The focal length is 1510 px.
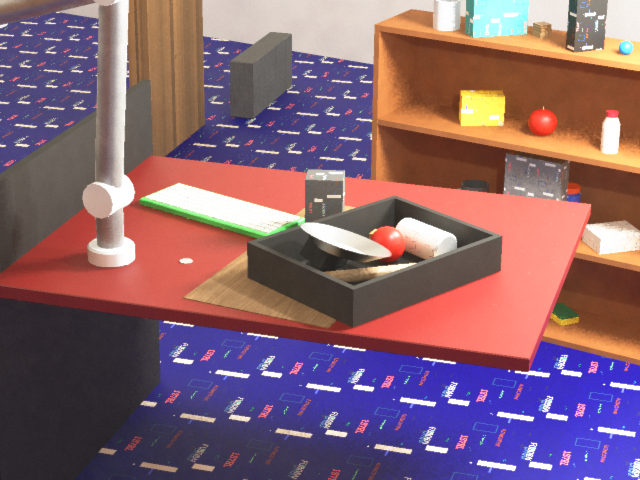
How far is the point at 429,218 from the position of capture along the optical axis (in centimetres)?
308.9

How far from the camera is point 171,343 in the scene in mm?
4076

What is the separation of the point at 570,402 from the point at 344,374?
1.905 ft

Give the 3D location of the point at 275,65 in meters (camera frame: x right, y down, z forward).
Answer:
(-0.180, -0.705, 6.124)

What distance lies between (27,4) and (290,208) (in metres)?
0.779

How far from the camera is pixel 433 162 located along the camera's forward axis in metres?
4.357

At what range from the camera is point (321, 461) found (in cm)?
350.6

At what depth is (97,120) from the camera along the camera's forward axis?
9.515 feet

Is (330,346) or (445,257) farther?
(330,346)

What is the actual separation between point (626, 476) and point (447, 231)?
814 millimetres

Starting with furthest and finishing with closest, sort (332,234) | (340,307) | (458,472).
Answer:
(458,472) > (332,234) > (340,307)

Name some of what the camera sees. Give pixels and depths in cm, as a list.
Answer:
- box [324, 193]: 310.2 cm
- keyboard [221, 211]: 323.9 cm

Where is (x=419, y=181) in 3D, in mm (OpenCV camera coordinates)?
(289, -170, 4402)

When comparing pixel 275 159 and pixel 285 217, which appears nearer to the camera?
pixel 285 217

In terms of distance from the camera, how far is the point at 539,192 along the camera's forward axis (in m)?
4.014

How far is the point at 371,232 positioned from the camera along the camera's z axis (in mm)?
3092

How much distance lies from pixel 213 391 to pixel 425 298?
3.627 feet

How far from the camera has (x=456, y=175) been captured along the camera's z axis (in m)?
4.331
